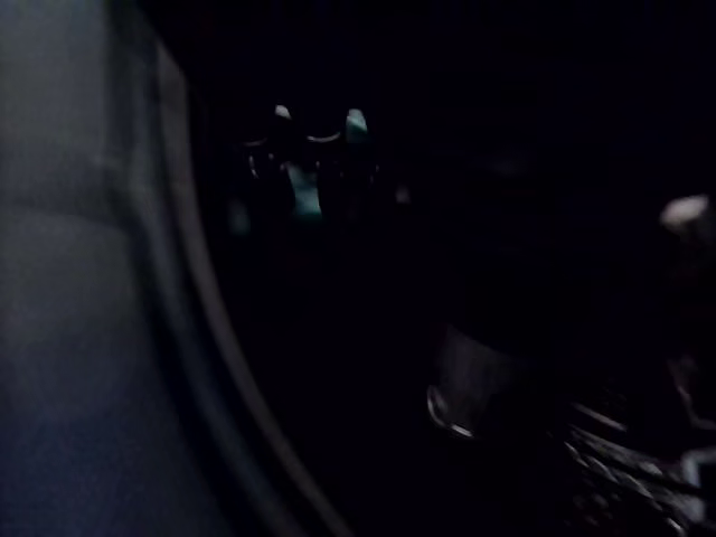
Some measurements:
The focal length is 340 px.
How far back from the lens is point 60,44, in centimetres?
6.5 centimetres.
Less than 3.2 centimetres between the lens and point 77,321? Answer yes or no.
No.
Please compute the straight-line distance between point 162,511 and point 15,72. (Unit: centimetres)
8.7 centimetres.
